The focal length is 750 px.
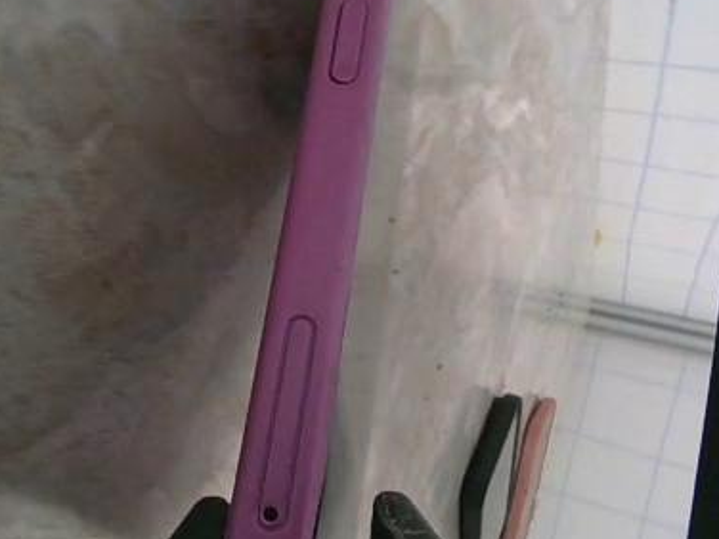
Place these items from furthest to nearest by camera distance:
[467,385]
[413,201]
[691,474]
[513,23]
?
[691,474], [467,385], [513,23], [413,201]

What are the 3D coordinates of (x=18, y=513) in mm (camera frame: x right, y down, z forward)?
(-43, 31, 91)

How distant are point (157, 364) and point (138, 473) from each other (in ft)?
0.058

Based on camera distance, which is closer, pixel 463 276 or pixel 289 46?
pixel 289 46

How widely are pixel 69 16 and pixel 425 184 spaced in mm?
148

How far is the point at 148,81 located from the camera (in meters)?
0.099

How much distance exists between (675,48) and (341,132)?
0.555 m

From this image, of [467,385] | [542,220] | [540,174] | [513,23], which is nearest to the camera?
[513,23]

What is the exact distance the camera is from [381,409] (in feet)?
0.748

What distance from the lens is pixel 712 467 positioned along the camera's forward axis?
15.5cm

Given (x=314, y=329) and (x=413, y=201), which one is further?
(x=413, y=201)

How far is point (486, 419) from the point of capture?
406 mm

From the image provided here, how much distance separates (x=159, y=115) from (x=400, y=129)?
98mm

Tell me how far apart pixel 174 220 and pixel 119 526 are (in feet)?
0.158

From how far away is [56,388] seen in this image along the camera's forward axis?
0.094 m

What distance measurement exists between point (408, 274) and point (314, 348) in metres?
0.148

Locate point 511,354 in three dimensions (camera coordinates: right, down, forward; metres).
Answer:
(0.086, 0.049, 0.437)

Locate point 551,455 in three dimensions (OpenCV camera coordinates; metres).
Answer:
(0.232, 0.226, 0.928)

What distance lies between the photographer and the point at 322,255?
0.080 meters

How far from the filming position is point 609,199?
2.515 ft

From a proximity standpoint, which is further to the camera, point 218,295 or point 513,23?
point 513,23

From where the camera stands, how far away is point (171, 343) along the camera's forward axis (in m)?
0.116

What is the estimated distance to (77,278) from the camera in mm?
93
